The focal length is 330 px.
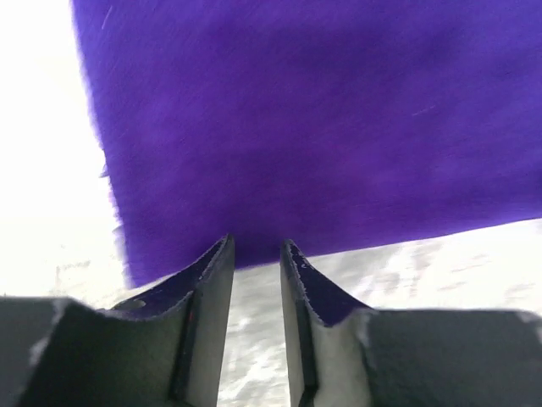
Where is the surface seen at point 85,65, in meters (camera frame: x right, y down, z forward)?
(-0.068, -0.051, 0.121)

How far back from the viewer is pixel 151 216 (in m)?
0.148

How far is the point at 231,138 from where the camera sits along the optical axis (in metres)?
0.139

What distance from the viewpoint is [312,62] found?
132 millimetres

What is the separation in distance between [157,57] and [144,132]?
1.13 inches

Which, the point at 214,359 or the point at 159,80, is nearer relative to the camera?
the point at 214,359

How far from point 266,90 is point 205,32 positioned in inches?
1.21

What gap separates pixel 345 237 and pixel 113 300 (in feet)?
0.417

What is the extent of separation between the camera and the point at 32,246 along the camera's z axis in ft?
0.489

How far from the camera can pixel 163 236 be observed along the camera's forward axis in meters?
0.153

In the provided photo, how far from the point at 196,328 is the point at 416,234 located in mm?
155

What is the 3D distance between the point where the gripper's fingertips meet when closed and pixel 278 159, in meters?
0.039

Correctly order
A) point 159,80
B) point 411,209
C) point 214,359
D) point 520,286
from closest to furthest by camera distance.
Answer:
point 214,359 < point 159,80 < point 411,209 < point 520,286

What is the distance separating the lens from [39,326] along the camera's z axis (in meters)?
0.032

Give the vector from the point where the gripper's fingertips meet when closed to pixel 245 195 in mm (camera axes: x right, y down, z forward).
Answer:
(-5, -22, 4)

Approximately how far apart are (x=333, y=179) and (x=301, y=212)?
2.2cm

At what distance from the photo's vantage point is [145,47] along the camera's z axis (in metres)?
0.117

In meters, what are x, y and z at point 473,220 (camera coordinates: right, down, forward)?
(0.122, 0.009, 0.197)

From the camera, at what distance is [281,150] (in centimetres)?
14.8

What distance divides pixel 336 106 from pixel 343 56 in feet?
0.066

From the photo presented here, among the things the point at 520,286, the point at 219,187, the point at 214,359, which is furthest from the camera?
the point at 520,286

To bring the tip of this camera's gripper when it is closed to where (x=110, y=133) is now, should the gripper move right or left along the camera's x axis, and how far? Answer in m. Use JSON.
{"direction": "left", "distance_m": 0.057}

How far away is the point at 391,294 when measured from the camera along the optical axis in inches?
8.91

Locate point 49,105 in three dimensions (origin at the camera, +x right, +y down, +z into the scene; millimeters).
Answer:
(-86, -39, 128)

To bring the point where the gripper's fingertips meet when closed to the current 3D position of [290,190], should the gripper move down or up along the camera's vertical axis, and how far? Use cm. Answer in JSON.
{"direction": "up", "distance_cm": 2.5}

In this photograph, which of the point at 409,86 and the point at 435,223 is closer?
the point at 409,86

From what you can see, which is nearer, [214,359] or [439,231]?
[214,359]
